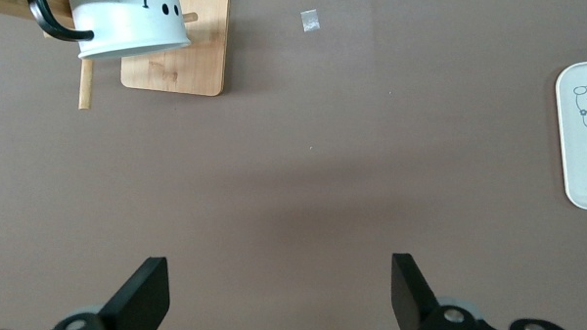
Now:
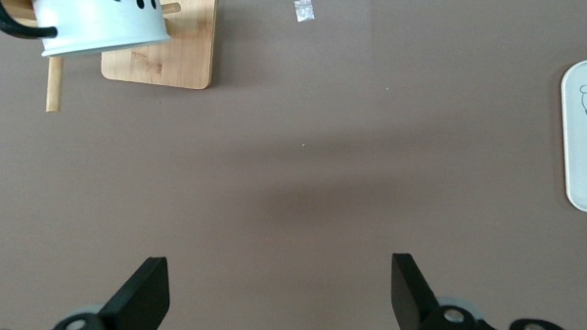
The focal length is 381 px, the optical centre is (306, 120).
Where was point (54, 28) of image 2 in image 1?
[91, 32]
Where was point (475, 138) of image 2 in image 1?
[475, 139]
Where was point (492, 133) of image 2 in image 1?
[491, 134]
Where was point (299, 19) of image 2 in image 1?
[306, 28]
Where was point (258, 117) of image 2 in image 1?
[268, 122]
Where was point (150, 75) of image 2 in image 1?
[166, 83]
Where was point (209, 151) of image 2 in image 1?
[221, 154]
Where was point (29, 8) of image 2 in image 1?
[69, 16]
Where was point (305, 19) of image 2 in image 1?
[311, 28]
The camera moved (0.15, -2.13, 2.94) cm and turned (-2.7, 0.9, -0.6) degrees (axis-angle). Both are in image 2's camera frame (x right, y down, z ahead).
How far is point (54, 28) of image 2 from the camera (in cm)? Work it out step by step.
Same point in image 1: (91, 32)
Lens distortion: small
With the camera's turn undone = (91, 32) rotated by (2.7, -0.9, 0.6) degrees = (81, 10)
Disparity in x = 81 − 54 = 27 px
Pixels from centre = 81 − 306 = -225 px
Depth = (focal length × move right − pixels from centre × move ahead) / disparity = (381 × 0.15 − (-225) × 2.94) / 27 = (57.15 − (-661.5)) / 27 = 718.65 / 27 = 26.6 cm
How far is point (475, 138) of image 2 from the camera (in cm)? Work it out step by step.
Same point in image 1: (475, 139)
Lens distortion: small
With the camera's turn undone = (475, 139) rotated by (2.7, -0.9, 0.6) degrees = (468, 123)
Disparity in y = 123 − 138 = -15 px
Pixels from centre = 123 − 120 = 3 px
Depth = (focal length × move down − pixels from centre × move ahead) / disparity = (381 × (-2.13) − 3 × 2.94) / (-15) = (-811.53 − 8.82) / (-15) = -820.35 / (-15) = 54.7 cm
